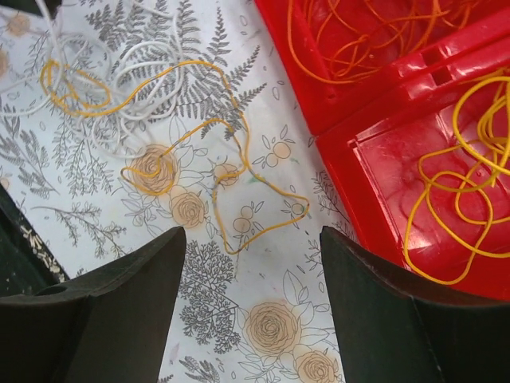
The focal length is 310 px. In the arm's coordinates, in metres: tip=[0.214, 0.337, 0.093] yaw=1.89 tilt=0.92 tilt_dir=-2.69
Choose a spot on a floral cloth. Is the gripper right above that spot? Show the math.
Floral cloth: at (252, 317)
Going straight down, the gripper lands at: (272, 225)
Gap right in the picture ≈ -0.015 m
Gap up in the picture ≈ -0.067 m
Picture right, in the arm's axes = (cos(yaw), sin(yaw)) = (cos(1.89), sin(1.89)) = (-0.314, 0.949)
Picture up, in the arm's axes = (-sin(yaw), cos(yaw)) = (-0.949, -0.314)
Move = gap right × picture right + gap up × picture up = -0.015 × (-0.314, 0.949) + (-0.067) × (-0.949, -0.314) = (0.068, 0.007) m
New position = tip + move = (0.214, 0.337) + (0.068, 0.007) = (0.282, 0.344) m
Length of the move = √(0.068² + 0.007²) = 0.068 m
Lined up (within 0.02 m)? 0.068 ≥ 0.02, so no
